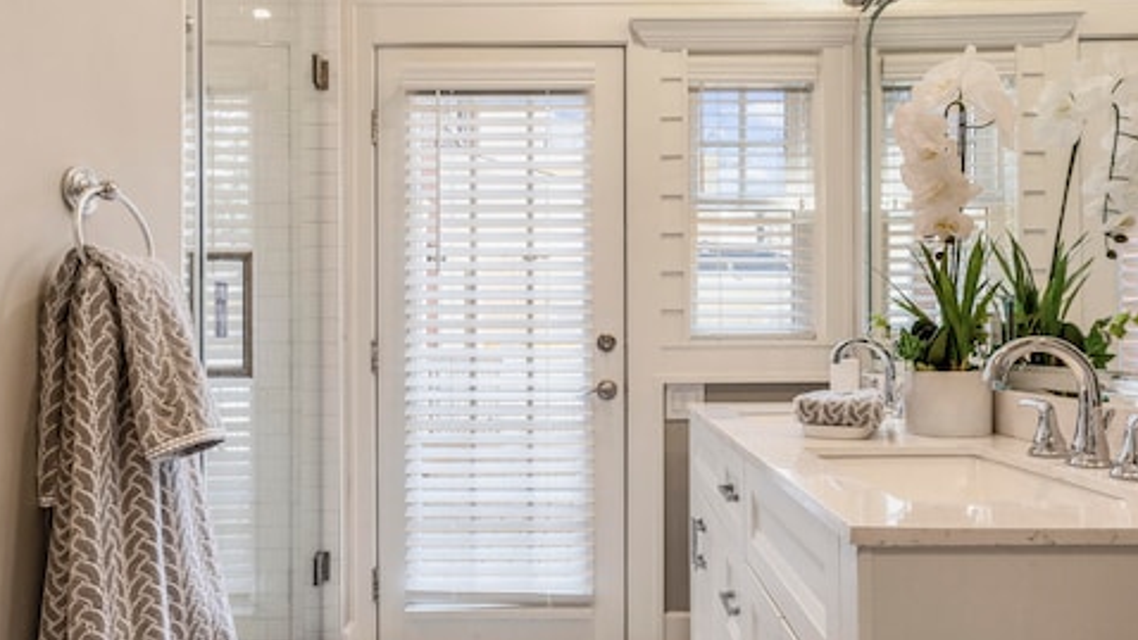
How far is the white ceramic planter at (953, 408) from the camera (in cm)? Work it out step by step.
Endpoints: (903, 403), (993, 403)
Physical size ~ 18.5 cm
Size in pixels = 993 - 903 = 90 px
Focal length ~ 770 px
Distance from the camera = focal length * physical size / size in pixels = 770 * 18.5 / 90 = 158.3 cm
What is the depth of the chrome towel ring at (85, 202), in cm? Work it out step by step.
Endpoints: (63, 173), (154, 257)
Physical size ~ 16.6 cm
Size in pixels = sqrt((154 - 63)**2 + (257 - 173)**2) = 124 px
Distance from the camera = focal length * physical size / size in pixels = 770 * 16.6 / 124 = 103.1 cm
